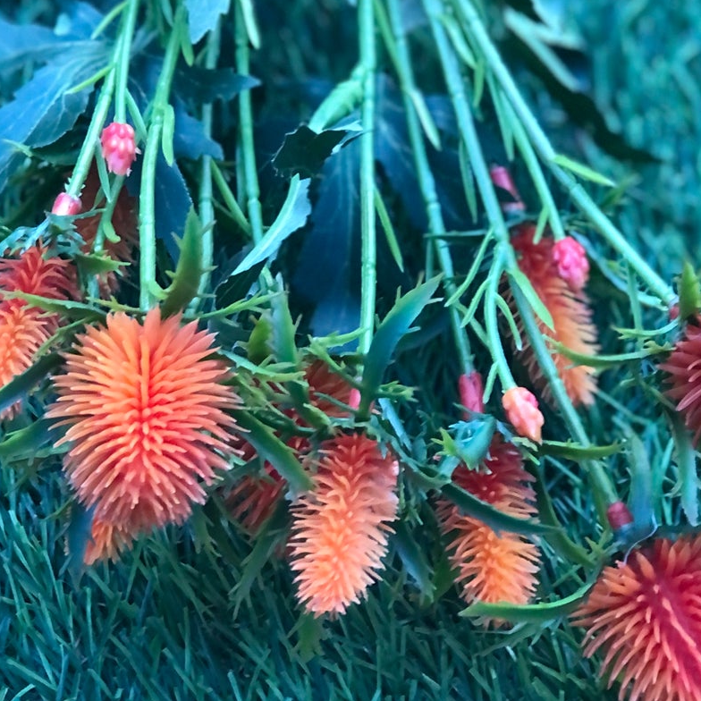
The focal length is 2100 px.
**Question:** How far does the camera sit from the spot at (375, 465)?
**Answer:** about 0.370 m

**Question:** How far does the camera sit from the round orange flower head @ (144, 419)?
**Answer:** about 0.350 m

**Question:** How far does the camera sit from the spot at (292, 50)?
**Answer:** about 0.478 m

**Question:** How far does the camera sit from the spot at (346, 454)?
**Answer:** about 0.370 m

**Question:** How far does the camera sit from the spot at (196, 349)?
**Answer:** about 0.359 m

